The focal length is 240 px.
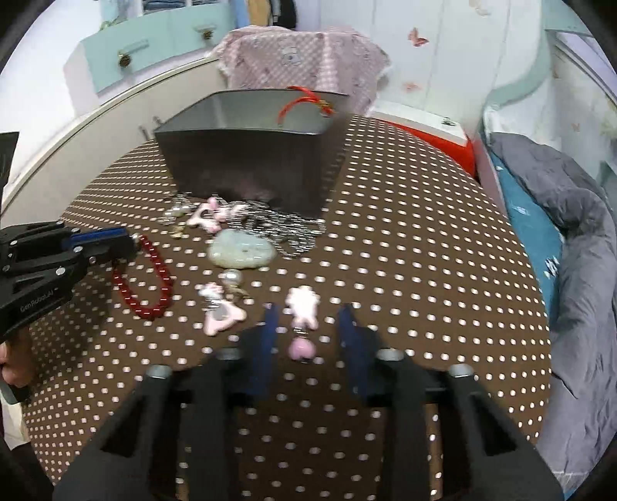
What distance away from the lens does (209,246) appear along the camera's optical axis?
159mm

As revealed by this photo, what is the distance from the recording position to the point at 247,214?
6.53 inches

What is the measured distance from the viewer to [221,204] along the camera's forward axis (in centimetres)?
17.6

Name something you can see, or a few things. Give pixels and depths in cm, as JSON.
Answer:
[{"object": "pink dangle earring", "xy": [302, 311], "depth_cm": 12.7}]

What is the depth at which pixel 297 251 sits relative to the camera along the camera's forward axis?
0.153 metres

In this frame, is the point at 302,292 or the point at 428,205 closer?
the point at 302,292

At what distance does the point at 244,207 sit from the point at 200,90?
2.995 ft

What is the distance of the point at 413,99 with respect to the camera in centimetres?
117.3

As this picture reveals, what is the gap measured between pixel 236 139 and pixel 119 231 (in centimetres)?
11.5

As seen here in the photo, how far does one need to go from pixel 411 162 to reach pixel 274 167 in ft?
0.508

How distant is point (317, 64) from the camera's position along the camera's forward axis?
2.201 ft

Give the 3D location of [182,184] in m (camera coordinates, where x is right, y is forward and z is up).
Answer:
(-0.111, 0.185, 0.059)

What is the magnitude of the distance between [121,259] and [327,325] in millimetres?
170

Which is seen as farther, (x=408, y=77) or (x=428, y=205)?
(x=408, y=77)

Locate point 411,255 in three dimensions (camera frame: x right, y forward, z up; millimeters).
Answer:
(71, 152, -3)

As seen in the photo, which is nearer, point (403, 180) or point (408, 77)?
point (403, 180)

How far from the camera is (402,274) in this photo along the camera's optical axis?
5.64 inches

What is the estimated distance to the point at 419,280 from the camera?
142 millimetres
